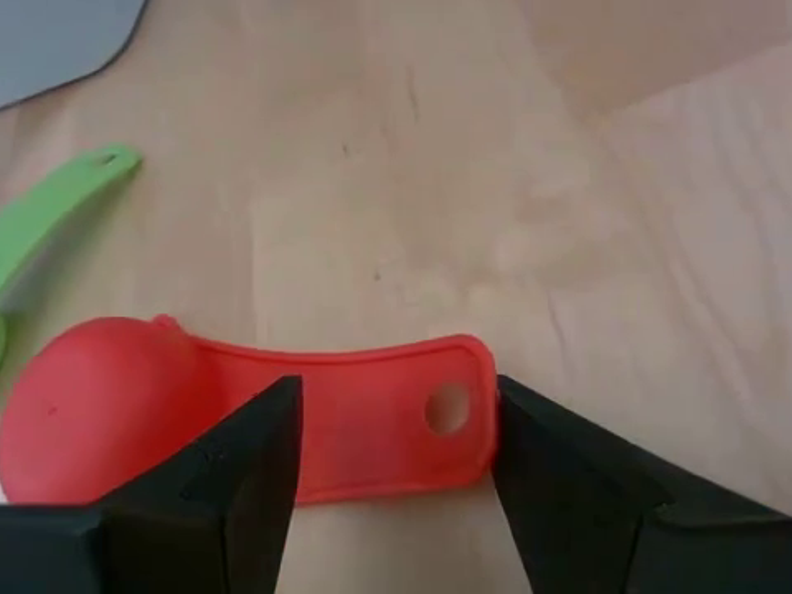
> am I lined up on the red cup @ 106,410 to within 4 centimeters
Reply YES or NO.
NO
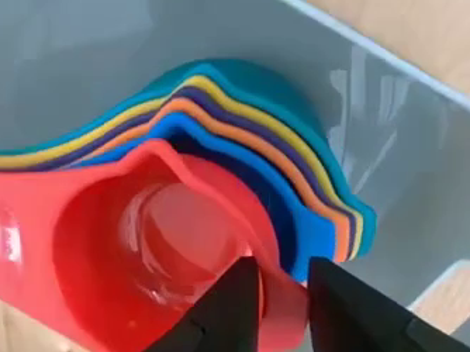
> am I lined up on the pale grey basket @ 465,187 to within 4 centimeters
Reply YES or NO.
NO
